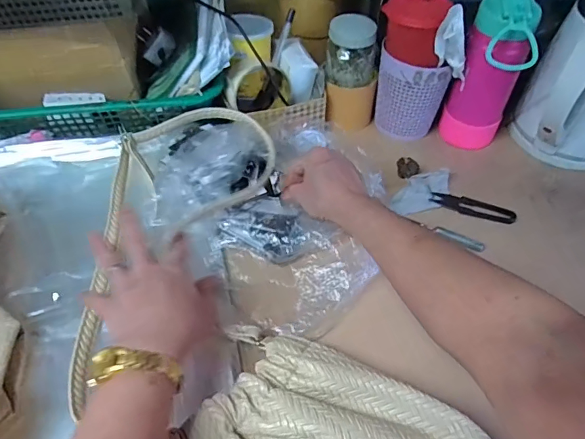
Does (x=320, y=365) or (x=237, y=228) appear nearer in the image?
(x=320, y=365)

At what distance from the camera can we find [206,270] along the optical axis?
18.42 inches

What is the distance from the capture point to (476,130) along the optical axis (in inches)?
23.50

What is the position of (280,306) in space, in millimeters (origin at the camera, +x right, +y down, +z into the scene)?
(-12, 88, 448)

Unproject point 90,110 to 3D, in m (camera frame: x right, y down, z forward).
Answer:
(-0.244, -0.132, 0.547)

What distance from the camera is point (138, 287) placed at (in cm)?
36.9

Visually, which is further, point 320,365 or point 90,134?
point 90,134

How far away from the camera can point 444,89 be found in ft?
1.864

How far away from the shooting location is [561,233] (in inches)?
20.65

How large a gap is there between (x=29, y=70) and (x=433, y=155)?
1.741 feet

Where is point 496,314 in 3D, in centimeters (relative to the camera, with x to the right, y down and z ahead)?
(13.5, 6.3, 28.9)

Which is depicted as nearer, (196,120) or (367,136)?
(196,120)

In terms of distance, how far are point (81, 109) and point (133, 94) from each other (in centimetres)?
7.5

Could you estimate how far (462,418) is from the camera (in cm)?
33.7

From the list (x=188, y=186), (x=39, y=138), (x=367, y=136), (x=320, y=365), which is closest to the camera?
(x=320, y=365)

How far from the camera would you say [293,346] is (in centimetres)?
38.7

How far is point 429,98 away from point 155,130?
1.156ft

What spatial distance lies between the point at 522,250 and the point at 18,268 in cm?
56.7

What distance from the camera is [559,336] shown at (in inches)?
10.20

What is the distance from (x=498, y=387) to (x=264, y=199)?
0.331 m

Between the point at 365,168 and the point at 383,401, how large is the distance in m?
0.274

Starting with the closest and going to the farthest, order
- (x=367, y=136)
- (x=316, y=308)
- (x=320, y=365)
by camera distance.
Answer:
(x=320, y=365) → (x=316, y=308) → (x=367, y=136)

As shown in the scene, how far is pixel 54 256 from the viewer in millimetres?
471
